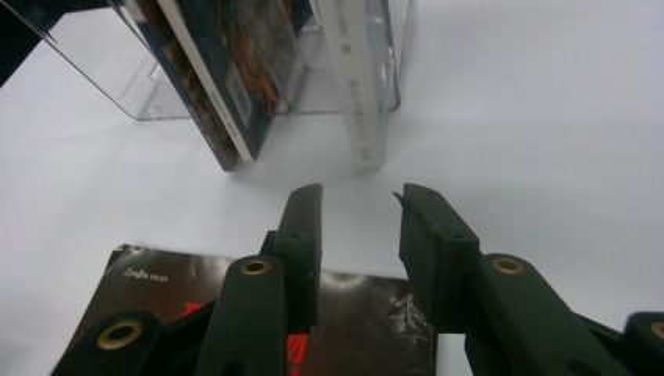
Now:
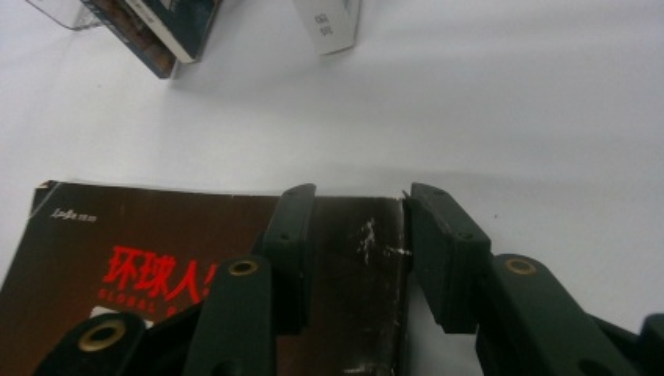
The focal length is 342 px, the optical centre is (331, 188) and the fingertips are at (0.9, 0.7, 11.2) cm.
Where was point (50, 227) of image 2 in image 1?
[123, 285]
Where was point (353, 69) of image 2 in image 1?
[381, 181]
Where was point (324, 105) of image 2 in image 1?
[360, 206]
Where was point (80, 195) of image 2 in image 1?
[152, 258]
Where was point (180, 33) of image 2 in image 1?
[249, 140]
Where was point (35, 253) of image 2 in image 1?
[106, 306]
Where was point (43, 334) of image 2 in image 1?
out of view
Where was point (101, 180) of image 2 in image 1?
[167, 247]
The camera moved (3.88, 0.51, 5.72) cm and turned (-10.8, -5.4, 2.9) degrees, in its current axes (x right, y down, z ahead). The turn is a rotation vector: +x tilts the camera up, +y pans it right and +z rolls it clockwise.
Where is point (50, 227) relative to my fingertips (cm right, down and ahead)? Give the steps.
Match in image 1: (123, 285)
Lens distortion: small
Corrected for the turn = (123, 285) rotated by (10.8, 5.4, -2.9) degrees = (174, 224)
Disparity in x = 174 - 50 = 124 px
Pixels from centre = 174 - 331 = -157 px
Depth = (focal length · move right - pixels from centre · move ahead) / disparity = (342 · 3.88 - (-157) · 5.72) / 124 = (1326.96 - (-898.04)) / 124 = 2225 / 124 = 17.9 cm
Right of the camera ≈ -14.9 cm
Down from the camera ≈ 2.1 cm
Offset = (right, down, depth) - fingertips = (-14.9, 2.1, 17.9) - (0.9, 0.7, 11.2) = (-15.8, 1.4, 6.7) cm
Would the fingertips close on that exact spot? no
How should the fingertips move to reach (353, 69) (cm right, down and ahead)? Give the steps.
Match in image 1: (381, 181)
Lens distortion: small
Corrected for the turn = (381, 181) rotated by (10.8, 5.4, -2.9) degrees = (414, 111)
Disparity in x = 414 - 353 = 61 px
Pixels from centre = 414 - 331 = 83 px
Depth = (focal length · move right - pixels from centre · move ahead) / disparity = (342 · 3.88 - 83 · 5.72) / 61 = (1326.96 - 474.76) / 61 = 852.2 / 61 = 14.0 cm
Right of the camera = (x - centre x) · depth / focal length = (353 - 331) · 14.0 / 342 = 0.9 cm
Down from the camera = (y - centre y) · depth / focal length = (69 - 188) · 14.0 / 342 = -4.9 cm
Offset = (right, down, depth) - fingertips = (0.9, -4.9, 14.0) - (0.9, 0.7, 11.2) = (0.0, -5.6, 2.8) cm
Would the fingertips close on that exact spot? no
